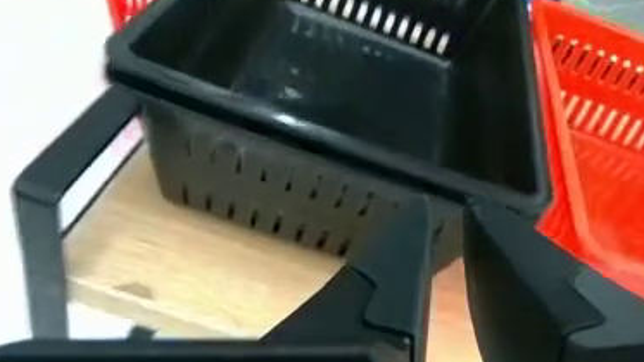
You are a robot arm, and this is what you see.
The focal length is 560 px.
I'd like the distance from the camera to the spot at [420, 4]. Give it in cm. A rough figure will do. Roughly 26 cm.
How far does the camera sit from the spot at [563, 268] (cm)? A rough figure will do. That's 7 cm.
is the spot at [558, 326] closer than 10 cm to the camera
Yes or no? yes
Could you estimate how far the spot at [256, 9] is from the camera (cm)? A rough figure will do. Close to 24 cm.
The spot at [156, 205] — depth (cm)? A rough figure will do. 18 cm from the camera.
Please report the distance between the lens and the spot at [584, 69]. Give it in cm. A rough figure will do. Around 25 cm.
